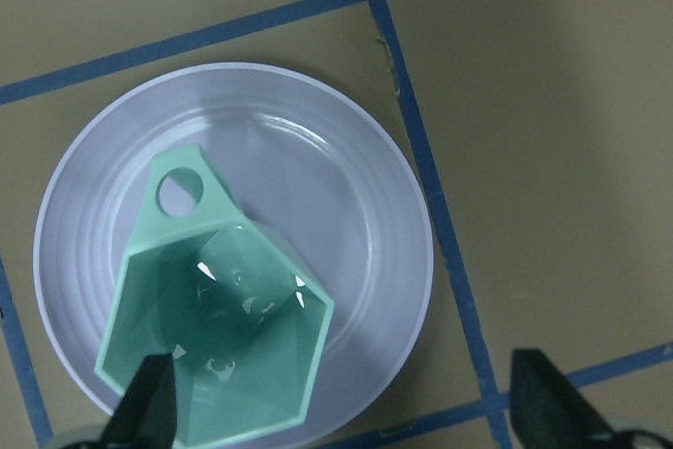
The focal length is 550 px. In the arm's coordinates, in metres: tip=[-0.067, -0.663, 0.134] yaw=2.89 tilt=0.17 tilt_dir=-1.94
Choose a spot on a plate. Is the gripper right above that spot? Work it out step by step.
Plate: pixel (310, 166)
Where the gripper would land: (330, 331)
Error right in the picture ~ -0.002 m
Error up in the picture ~ 0.065 m
Picture right, in the arm's axes = (cos(yaw), sin(yaw)) = (cos(2.89), sin(2.89)) = (-0.969, 0.249)
Picture up, in the arm's axes = (-sin(yaw), cos(yaw)) = (-0.249, -0.969)
Move = error right * picture right + error up * picture up = -0.002 * (-0.969, 0.249) + 0.065 * (-0.249, -0.969) = (-0.014, -0.063) m
New position = tip + move = (-0.067, -0.663) + (-0.014, -0.063) = (-0.081, -0.726) m
Distance to move = sqrt((-0.014)**2 + (-0.063)**2) = 0.065 m
Lined up (within 0.02 m)? 0.065 >= 0.02, so no
